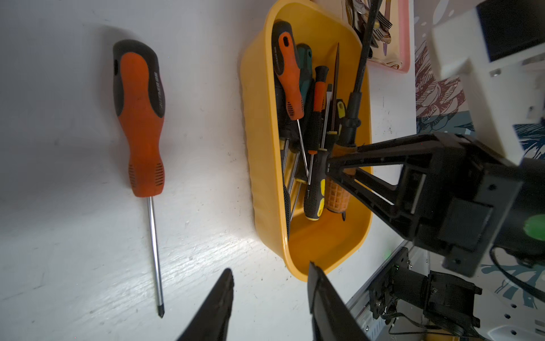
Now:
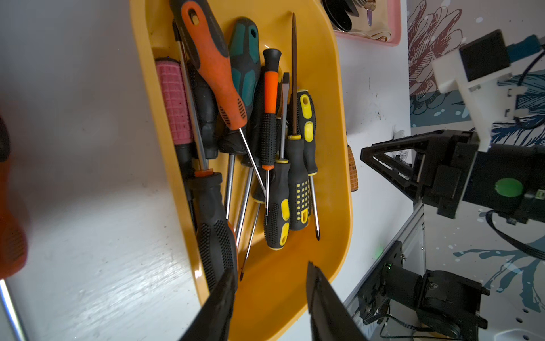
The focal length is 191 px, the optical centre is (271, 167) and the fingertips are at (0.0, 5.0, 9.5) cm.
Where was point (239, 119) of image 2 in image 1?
[300, 112]
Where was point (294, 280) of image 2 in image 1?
[322, 250]
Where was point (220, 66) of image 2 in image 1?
[295, 74]
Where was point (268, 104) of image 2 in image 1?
[316, 105]
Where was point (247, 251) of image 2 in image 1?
[290, 220]
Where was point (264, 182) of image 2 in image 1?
[308, 164]
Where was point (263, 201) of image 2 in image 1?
[305, 179]
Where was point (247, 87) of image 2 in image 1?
[303, 91]
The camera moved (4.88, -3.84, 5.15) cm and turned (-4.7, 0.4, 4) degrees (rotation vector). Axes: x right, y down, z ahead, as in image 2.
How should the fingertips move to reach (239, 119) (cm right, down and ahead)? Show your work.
Same point in image 1: (300, 112)
Lens distortion: small
Without the rotation = (300, 112) rotated by (4.7, -0.4, -4) degrees = (295, 93)
Parallax in x = 295 − 239 = 56 px
Pixels from centre = 295 − 271 = 24 px
Depth = (focal length × move right − pixels from centre × move ahead) ÷ parallax = (191 × 4.88 − 24 × 5.15) ÷ 56 = (932.08 − 123.6) ÷ 56 = 808.48 ÷ 56 = 14.4 cm
Right of the camera ≈ -2.4 cm
Down from the camera ≈ -3.4 cm
Offset = (right, down, depth) − fingertips = (-2.4, -3.4, 14.4) − (0.0, 5.0, 9.5) = (-2.4, -8.4, 4.9) cm
Is that point where the fingertips would close? no
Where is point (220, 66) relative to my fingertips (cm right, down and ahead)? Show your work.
Same point in image 1: (295, 74)
Lens distortion: small
Without the rotation = (295, 74) rotated by (4.7, -0.4, -4) degrees = (287, 52)
Parallax in x = 287 − 220 = 67 px
Pixels from centre = 287 − 271 = 16 px
Depth = (focal length × move right − pixels from centre × move ahead) ÷ parallax = (191 × 4.88 − 16 × 5.15) ÷ 67 = (932.08 − 82.4) ÷ 67 = 849.68 ÷ 67 = 12.7 cm
Right of the camera ≈ -3.4 cm
Down from the camera ≈ -6.3 cm
Offset = (right, down, depth) − fingertips = (-3.4, -6.3, 12.7) − (0.0, 5.0, 9.5) = (-3.4, -11.3, 3.2) cm
Is that point where the fingertips would close? no
